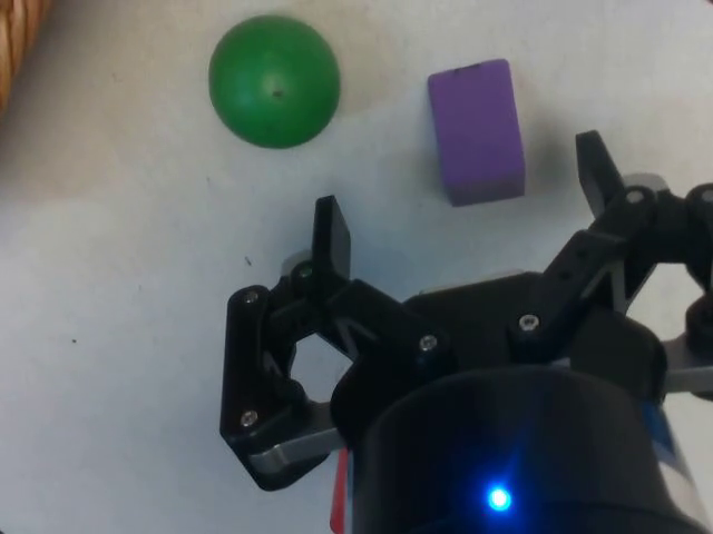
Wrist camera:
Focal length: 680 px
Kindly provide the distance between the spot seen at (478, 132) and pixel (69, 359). 253 mm.
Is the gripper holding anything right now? No, its fingers are open and nothing is held between them.
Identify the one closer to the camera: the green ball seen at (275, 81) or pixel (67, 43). The green ball seen at (275, 81).
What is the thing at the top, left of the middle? It is a shiny green ball-like object.
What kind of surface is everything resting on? Everything rests on a plain, whitish flat surface with a few small dark specks.
